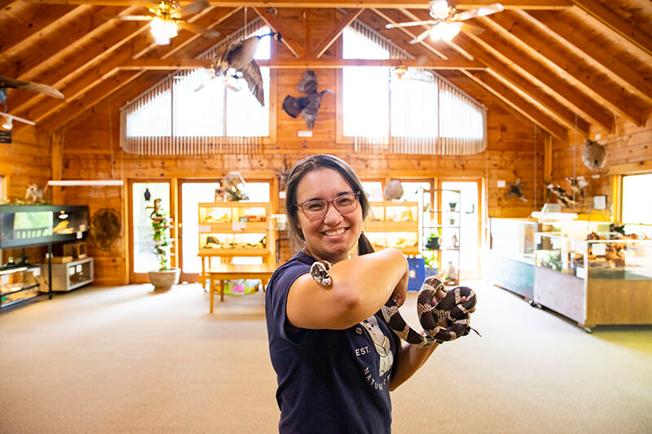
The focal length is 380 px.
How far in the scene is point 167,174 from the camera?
28.1ft

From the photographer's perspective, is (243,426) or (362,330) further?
(243,426)

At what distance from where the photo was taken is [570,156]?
7.88 m

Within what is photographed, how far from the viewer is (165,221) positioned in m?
8.30

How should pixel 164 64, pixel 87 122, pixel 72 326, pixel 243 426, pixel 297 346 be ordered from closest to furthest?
pixel 297 346 < pixel 243 426 < pixel 72 326 < pixel 164 64 < pixel 87 122

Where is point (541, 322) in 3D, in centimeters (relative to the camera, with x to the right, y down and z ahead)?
(323, 158, 567)

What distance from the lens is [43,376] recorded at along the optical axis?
3871 millimetres

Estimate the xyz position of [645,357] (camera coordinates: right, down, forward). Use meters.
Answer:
(3.65, 1.60, 4.32)

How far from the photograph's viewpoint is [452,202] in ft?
25.9

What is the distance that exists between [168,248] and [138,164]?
2034mm

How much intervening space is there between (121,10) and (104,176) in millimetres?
3838

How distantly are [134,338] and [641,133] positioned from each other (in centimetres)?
823

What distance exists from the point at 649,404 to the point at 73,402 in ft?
16.6

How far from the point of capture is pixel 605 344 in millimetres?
4715

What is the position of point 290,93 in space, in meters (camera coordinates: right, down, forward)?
(-0.80, -2.80, 8.56)

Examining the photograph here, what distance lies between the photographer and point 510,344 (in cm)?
477

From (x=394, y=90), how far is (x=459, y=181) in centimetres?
257

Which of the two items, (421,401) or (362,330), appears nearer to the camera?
(362,330)

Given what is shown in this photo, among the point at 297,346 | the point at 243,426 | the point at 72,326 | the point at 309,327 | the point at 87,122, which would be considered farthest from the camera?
the point at 87,122

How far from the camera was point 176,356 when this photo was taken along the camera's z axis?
4387mm

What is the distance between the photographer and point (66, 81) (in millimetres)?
6605

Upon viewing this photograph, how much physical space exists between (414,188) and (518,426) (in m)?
6.30
